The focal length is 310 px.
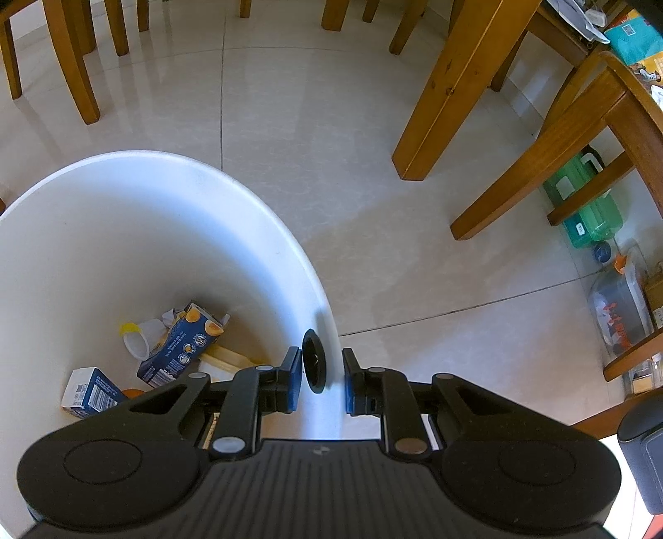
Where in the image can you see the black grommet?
(314,361)

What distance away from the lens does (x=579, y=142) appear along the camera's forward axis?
0.813ft

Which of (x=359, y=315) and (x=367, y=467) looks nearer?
(x=367, y=467)

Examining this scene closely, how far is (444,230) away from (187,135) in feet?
1.63

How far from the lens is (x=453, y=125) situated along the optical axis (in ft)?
1.34

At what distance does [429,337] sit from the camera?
1.412 feet

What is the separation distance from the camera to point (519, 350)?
1.505ft

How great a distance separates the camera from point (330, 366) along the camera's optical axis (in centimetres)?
11.6

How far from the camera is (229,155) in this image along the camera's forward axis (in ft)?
1.57

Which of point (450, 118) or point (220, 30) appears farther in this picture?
point (220, 30)

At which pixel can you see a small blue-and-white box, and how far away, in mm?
(89, 392), 185 mm

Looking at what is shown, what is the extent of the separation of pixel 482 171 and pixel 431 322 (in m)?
0.41

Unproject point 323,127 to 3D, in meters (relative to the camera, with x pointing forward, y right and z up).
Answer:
(0.551, -0.014, 0.297)

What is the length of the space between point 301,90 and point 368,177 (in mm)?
283

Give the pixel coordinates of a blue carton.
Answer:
[182, 344]

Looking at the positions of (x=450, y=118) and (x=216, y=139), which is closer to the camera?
(x=450, y=118)

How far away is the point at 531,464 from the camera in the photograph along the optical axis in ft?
0.14

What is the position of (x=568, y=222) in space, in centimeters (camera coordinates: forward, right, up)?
(60.4, 60.6, 14.7)

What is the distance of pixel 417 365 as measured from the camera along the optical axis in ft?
1.35

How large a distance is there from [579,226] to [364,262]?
595mm
